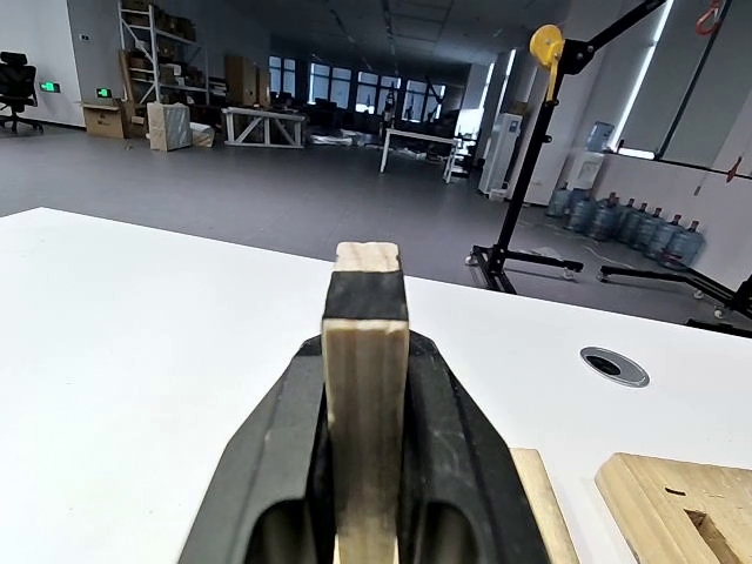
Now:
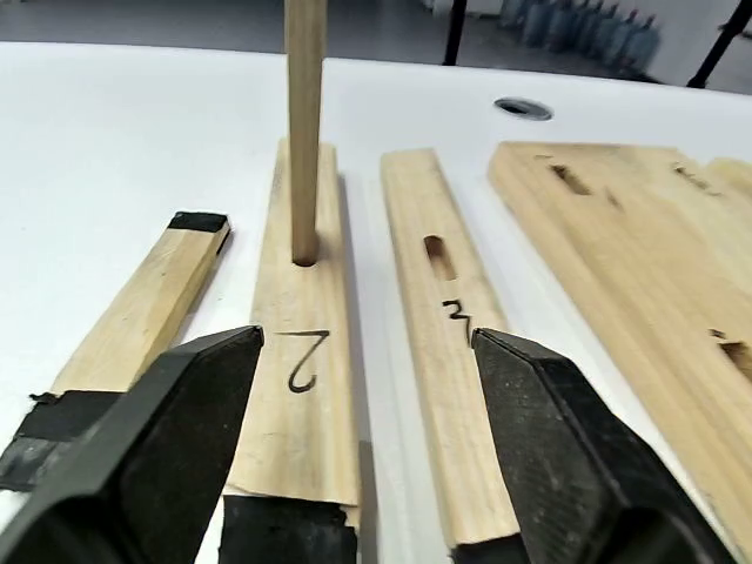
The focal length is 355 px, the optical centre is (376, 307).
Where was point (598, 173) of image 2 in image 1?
[744, 528]
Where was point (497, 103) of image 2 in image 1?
[584, 355]
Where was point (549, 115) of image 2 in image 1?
[645, 380]
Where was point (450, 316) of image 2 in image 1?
out of view
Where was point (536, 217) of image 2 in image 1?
out of view
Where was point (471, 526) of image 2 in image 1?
out of view
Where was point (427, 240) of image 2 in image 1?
out of view
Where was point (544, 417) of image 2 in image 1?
on the gripper
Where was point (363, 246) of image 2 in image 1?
out of view
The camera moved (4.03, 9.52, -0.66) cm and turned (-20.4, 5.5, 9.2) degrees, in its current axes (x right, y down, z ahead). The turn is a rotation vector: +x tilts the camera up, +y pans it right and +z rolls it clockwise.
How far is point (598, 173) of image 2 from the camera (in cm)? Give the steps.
In image 1: (744, 528)
Lens distortion: too large to triangulate
Depth by eye ≈ 22.1 cm
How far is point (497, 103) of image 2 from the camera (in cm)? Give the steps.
In image 1: (584, 355)
Lens distortion: small
With the camera's turn undone = (584, 355) rotated by (20.4, -5.5, -9.2) degrees = (541, 197)
Shift in y = 197 - 103 = 94 px
Pixels from centre = 197 - 307 = -110 px
Depth = (focal length × move down - pixels from centre × move ahead) / shift = (355 × 9.52 - (-110) × (-0.66)) / 94 = (3379.6 - 72.6) / 94 = 3307 / 94 = 35.2 cm
